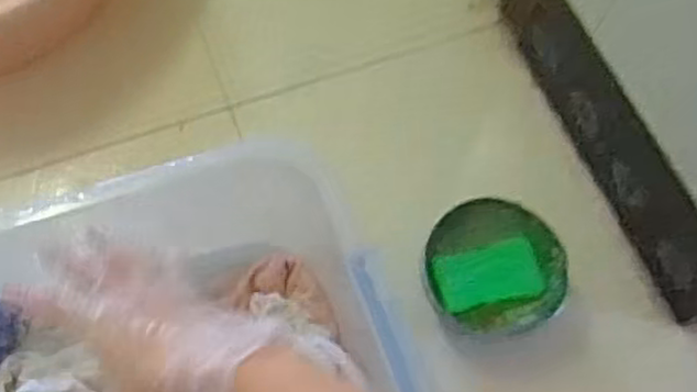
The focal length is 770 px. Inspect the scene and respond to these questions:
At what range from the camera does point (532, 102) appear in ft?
3.197

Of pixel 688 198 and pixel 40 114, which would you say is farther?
pixel 40 114

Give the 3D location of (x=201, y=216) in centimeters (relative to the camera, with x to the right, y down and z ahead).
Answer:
(-13.6, 1.9, 69.8)

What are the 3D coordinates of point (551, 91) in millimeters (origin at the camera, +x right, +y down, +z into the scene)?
(230, -121, 945)

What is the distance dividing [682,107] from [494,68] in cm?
27.7

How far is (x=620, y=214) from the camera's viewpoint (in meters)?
0.897

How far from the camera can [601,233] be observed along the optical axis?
2.972 ft

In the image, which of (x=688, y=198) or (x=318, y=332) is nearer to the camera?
(x=318, y=332)

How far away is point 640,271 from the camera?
885 mm

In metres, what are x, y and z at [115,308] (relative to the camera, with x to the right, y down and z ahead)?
(-0.129, 0.062, 0.412)

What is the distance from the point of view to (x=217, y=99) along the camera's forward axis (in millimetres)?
941

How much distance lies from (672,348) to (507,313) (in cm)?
18.7

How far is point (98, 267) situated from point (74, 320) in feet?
0.114

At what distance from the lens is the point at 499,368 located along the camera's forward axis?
0.820 metres

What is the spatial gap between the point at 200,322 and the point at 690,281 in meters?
0.611

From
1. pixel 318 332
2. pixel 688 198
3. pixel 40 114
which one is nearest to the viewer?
pixel 318 332

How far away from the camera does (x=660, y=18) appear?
0.762 m

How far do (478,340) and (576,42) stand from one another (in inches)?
13.37

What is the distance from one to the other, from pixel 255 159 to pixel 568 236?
47.2 centimetres

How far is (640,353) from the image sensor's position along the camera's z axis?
888 millimetres

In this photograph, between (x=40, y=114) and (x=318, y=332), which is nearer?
(x=318, y=332)

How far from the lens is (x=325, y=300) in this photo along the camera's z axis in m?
0.645

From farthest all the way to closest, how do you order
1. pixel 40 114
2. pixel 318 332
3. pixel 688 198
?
pixel 40 114 > pixel 688 198 > pixel 318 332
